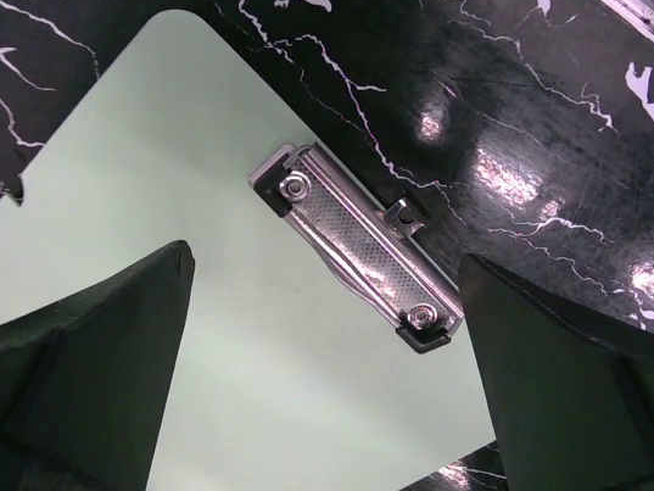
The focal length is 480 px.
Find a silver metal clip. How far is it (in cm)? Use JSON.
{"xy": [363, 240], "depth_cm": 18.3}
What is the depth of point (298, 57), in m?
0.161
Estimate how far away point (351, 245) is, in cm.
18.4
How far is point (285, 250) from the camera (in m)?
0.188
